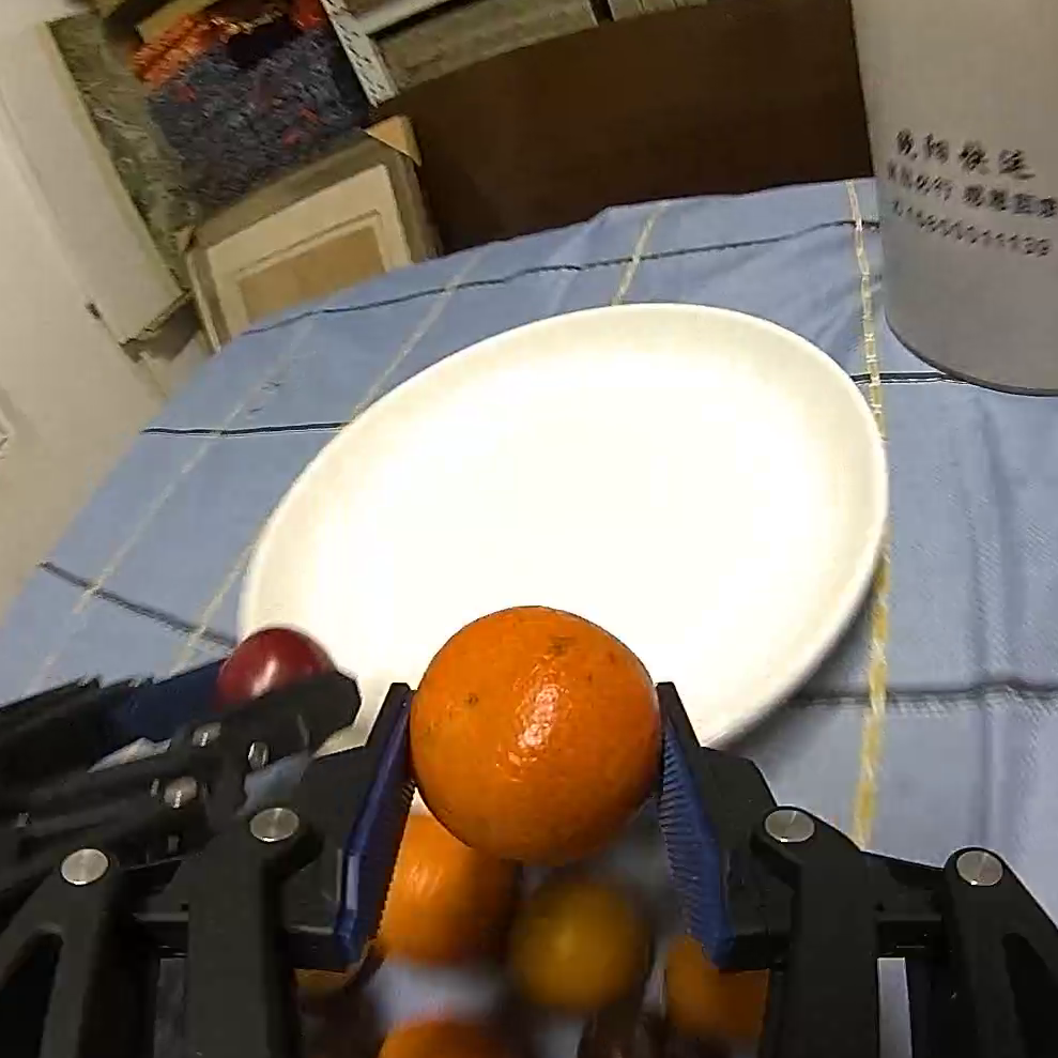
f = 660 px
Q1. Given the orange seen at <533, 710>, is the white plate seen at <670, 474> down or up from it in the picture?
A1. up

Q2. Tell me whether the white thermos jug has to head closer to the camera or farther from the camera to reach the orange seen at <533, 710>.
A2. closer

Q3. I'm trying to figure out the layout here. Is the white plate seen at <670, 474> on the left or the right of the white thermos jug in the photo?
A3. left

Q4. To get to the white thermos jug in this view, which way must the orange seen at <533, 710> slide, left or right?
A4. right

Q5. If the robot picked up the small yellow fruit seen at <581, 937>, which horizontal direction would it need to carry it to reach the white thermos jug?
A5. right

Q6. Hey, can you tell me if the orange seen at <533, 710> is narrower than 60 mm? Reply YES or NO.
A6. YES

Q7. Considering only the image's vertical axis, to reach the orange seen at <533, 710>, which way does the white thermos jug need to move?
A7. down

